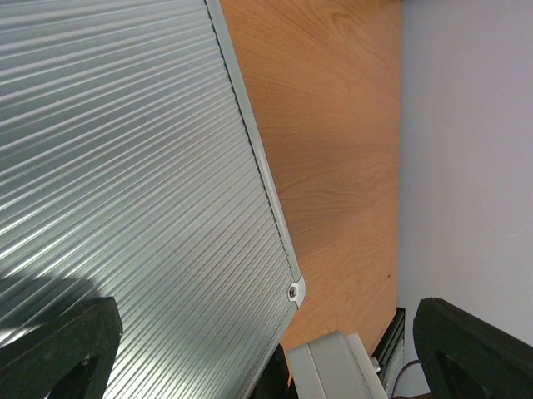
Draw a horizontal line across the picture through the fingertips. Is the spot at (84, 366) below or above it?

Below

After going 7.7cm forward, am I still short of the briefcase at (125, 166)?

Nope

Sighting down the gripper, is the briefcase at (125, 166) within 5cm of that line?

Nope

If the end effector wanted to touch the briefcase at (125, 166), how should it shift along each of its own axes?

Left 5.0cm, then up 3.4cm, then forward 3.8cm

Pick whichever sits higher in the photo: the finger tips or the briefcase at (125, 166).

The briefcase at (125, 166)

